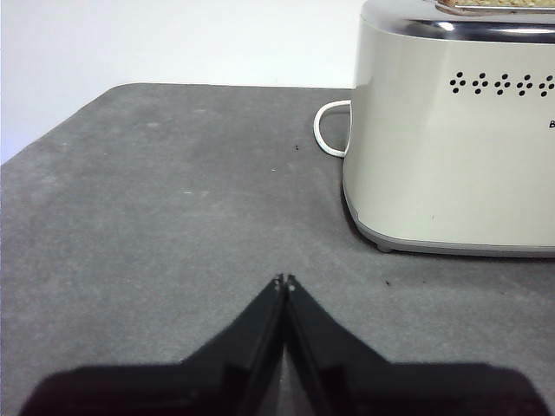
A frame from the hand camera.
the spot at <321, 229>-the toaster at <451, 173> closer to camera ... toaster at <451, 173>
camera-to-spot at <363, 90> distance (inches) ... 11.5
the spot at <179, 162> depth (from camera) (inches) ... 17.8
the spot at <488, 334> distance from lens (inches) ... 10.2
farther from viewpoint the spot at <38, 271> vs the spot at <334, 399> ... spot at <38, 271>
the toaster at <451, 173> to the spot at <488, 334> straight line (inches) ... 4.3
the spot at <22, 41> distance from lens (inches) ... 25.9
